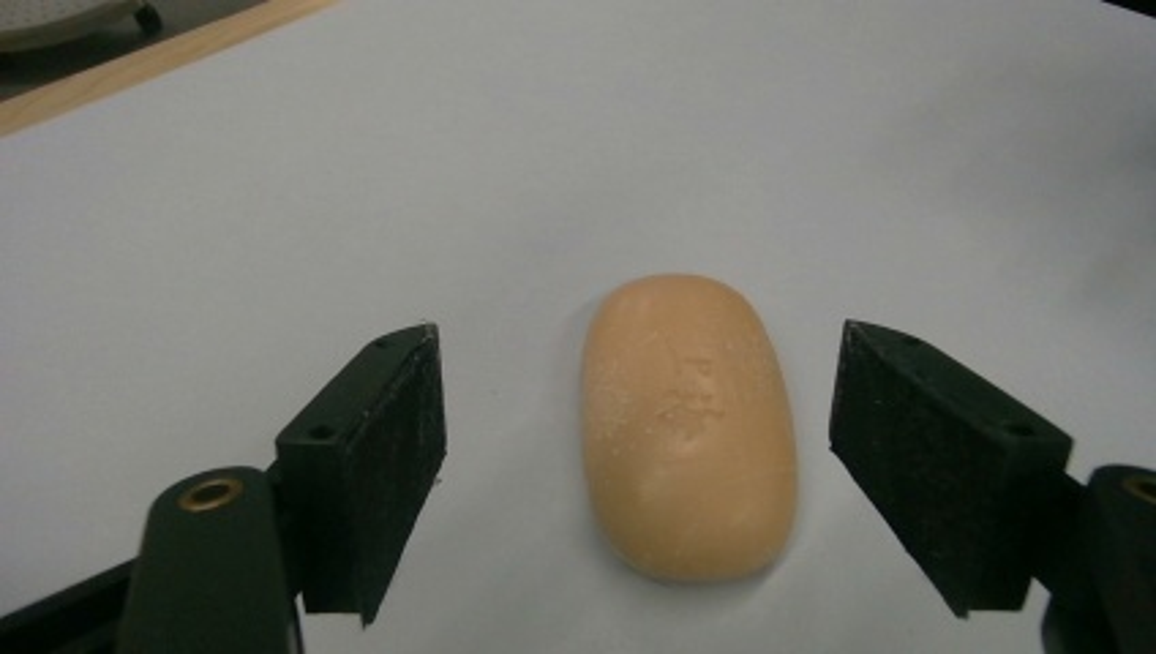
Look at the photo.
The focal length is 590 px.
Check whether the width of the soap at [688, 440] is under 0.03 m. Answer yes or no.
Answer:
no
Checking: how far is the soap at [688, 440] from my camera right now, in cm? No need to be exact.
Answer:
roughly 15 cm
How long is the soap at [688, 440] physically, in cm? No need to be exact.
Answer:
roughly 9 cm
